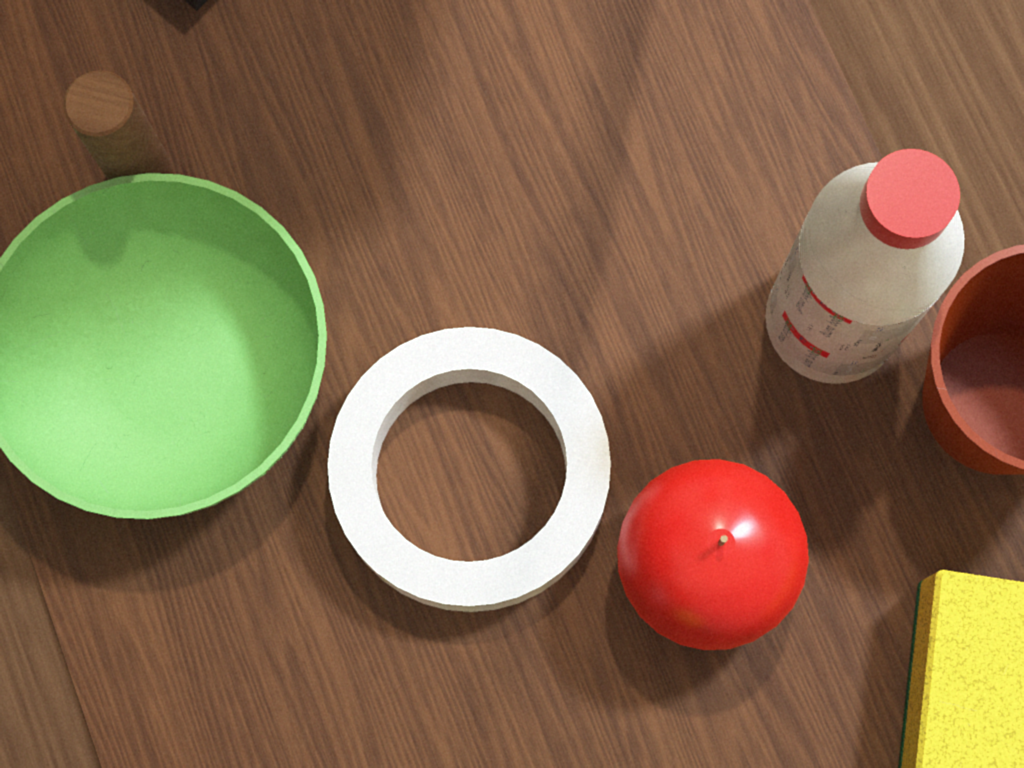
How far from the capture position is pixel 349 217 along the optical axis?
2.466 feet

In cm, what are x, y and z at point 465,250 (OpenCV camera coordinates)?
(-1.9, -5.5, 74.8)

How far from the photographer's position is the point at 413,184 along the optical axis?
0.755m

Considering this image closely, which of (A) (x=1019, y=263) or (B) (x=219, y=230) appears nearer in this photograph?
(A) (x=1019, y=263)

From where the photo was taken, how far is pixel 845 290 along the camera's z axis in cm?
62.5

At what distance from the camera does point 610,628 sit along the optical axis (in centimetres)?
71.4

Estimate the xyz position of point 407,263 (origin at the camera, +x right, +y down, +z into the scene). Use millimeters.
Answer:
(-43, -49, 747)

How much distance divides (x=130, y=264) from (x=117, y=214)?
0.023 metres

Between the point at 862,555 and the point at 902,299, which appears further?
the point at 862,555

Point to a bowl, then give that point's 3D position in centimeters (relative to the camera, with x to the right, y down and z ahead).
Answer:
[155,346], at (-14.4, -1.5, 73.6)

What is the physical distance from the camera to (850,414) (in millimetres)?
732

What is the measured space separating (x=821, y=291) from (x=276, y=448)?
0.692 ft

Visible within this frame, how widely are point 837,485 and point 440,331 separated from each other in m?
0.169

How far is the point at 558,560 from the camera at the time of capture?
69.6 centimetres

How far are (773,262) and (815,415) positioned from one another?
66mm

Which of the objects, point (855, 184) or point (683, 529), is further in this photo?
point (683, 529)

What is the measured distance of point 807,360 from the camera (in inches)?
28.08

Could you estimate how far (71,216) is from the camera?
0.717 meters
